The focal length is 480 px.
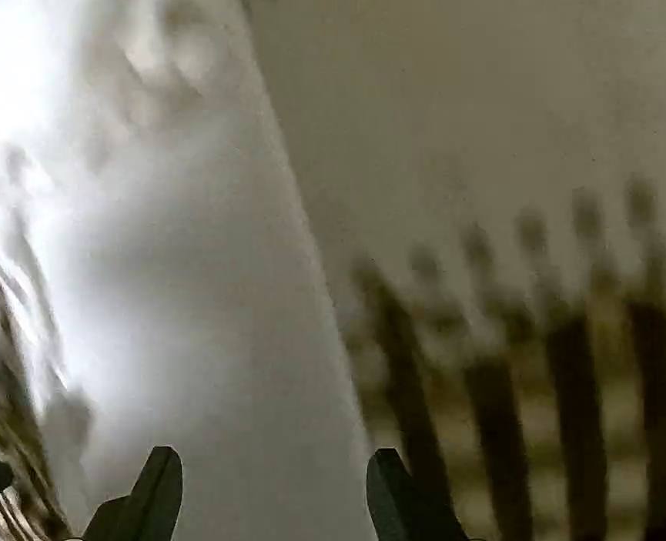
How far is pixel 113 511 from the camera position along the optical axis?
75 millimetres

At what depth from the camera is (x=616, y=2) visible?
0.091 meters

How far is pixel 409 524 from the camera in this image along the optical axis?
78mm

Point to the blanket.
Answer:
(584, 84)

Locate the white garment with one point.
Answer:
(153,215)

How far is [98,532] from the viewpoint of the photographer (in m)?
0.069

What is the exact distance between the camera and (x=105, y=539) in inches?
2.63

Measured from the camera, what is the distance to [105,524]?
0.071 meters
